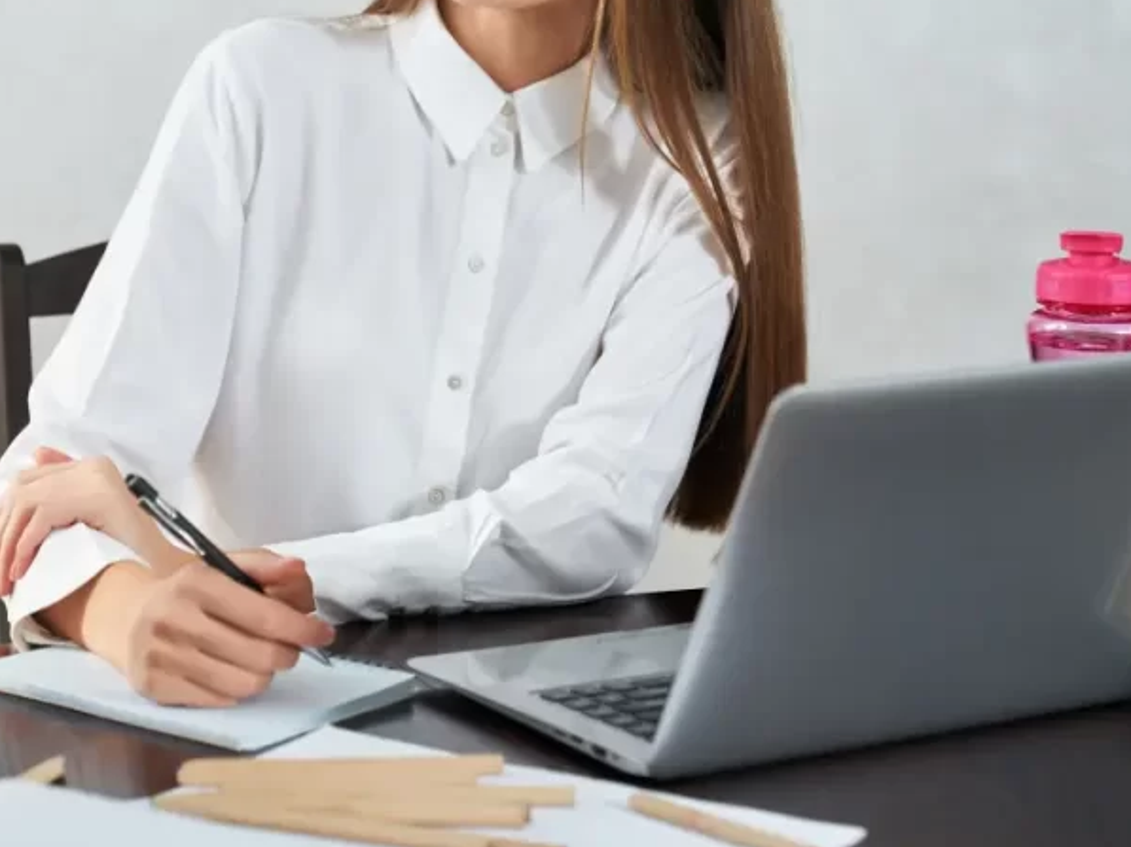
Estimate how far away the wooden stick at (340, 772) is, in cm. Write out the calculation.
Edge pixels: (177, 774), (503, 766)
Actual span ≈ 13.3 cm
Span in the image = sqrt((503 - 177)^2 + (774 - 766)^2) = 326 px
Focal length ≈ 1970 px
Depth = focal length * actual span / span in the image = 1970 * 13.3 / 326 = 80.4 cm
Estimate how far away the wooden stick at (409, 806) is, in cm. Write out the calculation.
Edge pixels: (289, 806), (529, 806)
Actual span ≈ 9.3 cm
Span in the image = 529 - 289 = 240 px
Depth = focal length * actual span / span in the image = 1970 * 9.3 / 240 = 76.3 cm
